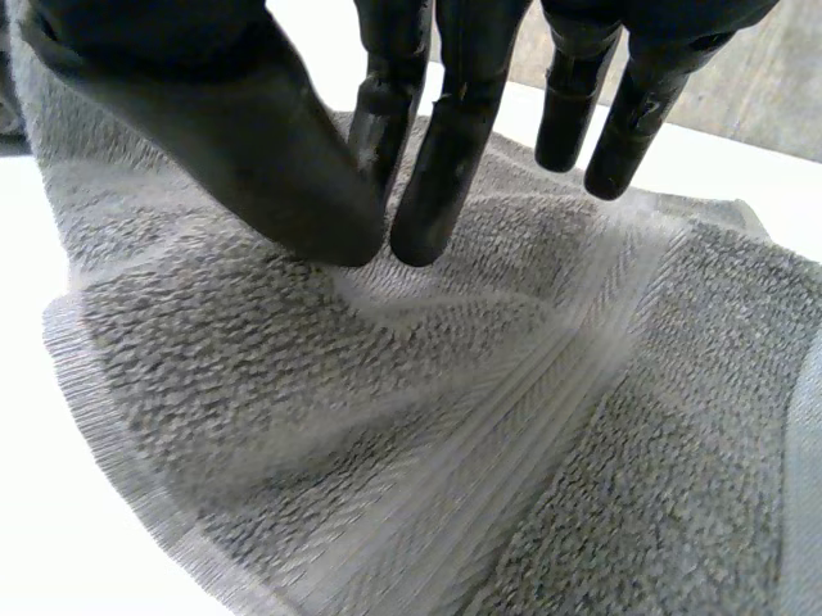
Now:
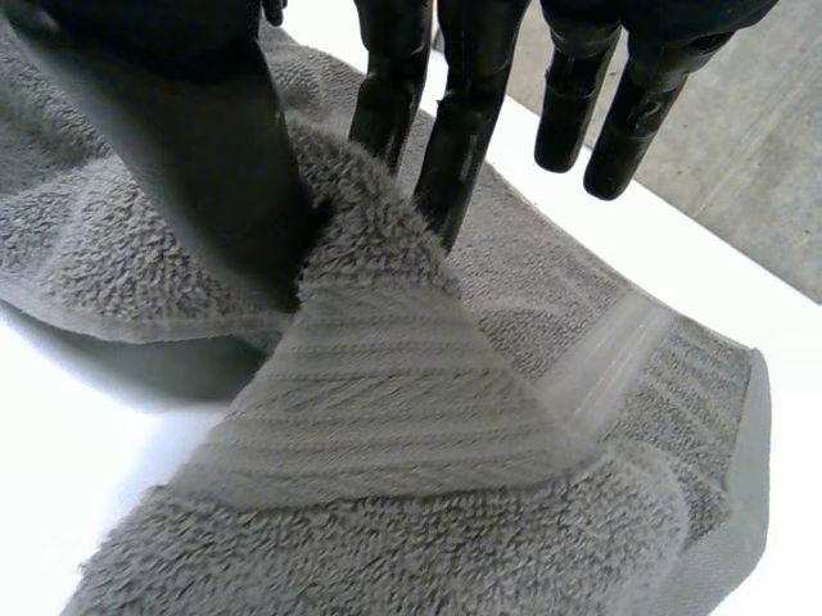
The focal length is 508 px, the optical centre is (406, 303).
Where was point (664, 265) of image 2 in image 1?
[720, 190]
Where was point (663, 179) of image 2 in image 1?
[685, 109]
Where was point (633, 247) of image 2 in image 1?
[682, 181]
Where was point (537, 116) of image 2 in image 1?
[536, 88]
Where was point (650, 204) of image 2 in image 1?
[679, 135]
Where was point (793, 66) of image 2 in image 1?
out of view
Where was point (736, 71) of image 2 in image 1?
out of view
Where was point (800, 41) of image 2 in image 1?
out of view
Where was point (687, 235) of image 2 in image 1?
[730, 155]
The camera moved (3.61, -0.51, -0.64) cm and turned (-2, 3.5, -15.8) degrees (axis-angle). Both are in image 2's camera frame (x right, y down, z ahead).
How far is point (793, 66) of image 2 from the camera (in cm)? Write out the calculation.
Same point in image 1: out of view, so can't triangulate
Estimated depth: about 54.9 cm
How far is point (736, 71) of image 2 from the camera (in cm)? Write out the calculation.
Same point in image 1: out of view, so can't triangulate
Estimated depth: about 58.9 cm
